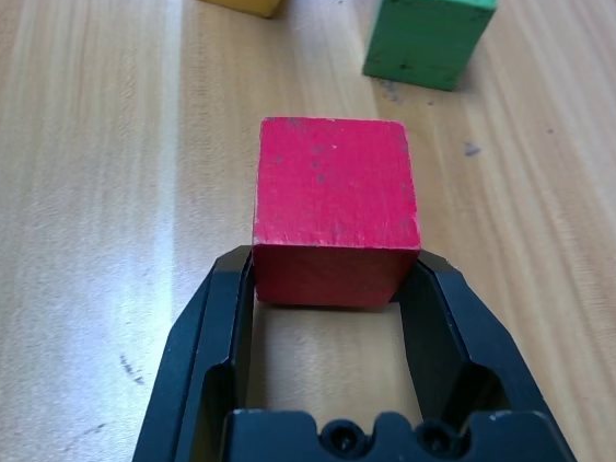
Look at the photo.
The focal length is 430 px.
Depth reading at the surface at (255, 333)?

~13.3 centimeters.

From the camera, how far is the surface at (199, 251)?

~14.3 centimeters.

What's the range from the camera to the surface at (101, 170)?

~15.2 centimeters.

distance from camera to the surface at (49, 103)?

~16.3 centimeters.

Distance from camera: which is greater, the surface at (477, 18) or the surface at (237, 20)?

The surface at (237, 20).

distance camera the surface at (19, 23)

~17.9 centimeters.

